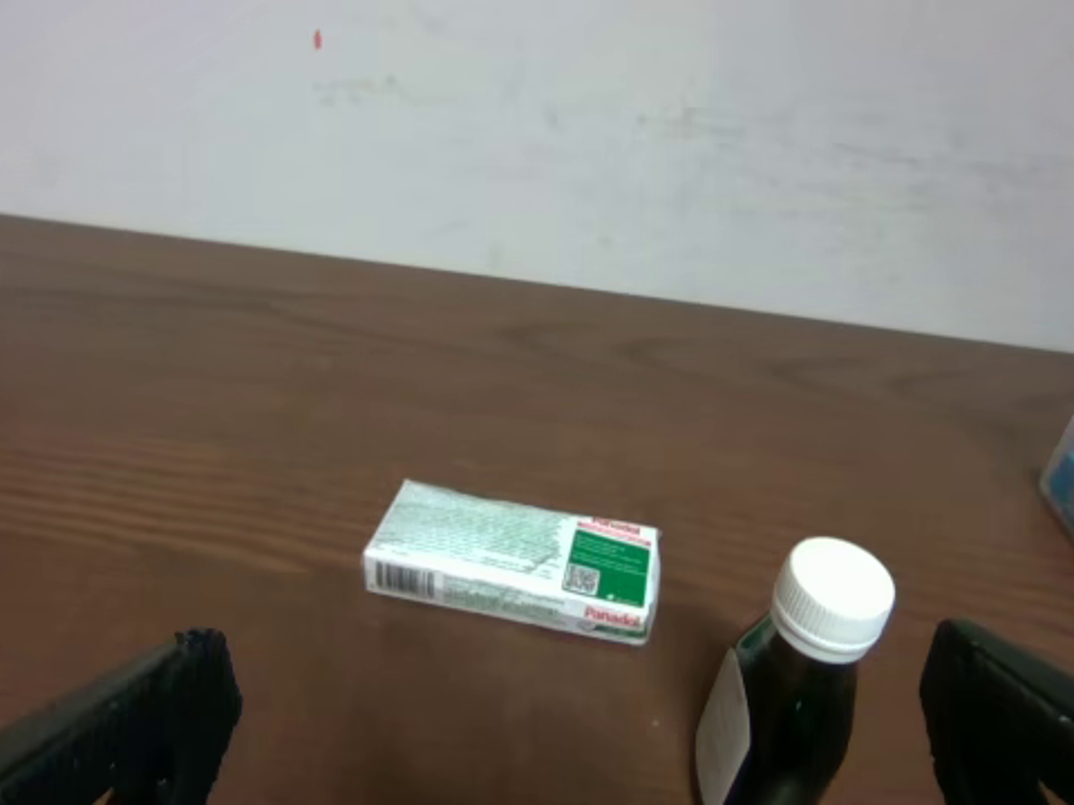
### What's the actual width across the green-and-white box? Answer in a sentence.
The green-and-white box is roughly 0.049 m across.

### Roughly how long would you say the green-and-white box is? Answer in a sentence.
The real-world length of the green-and-white box comes to approximately 0.121 m.

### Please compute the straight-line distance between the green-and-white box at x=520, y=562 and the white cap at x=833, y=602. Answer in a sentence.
From the green-and-white box at x=520, y=562 to the white cap at x=833, y=602 it is 0.144 m.

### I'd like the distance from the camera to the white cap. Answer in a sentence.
The camera is separated from the white cap by 0.192 m.

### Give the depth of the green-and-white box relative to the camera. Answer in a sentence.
In camera coordinates, the green-and-white box has a depth of 0.304 m.

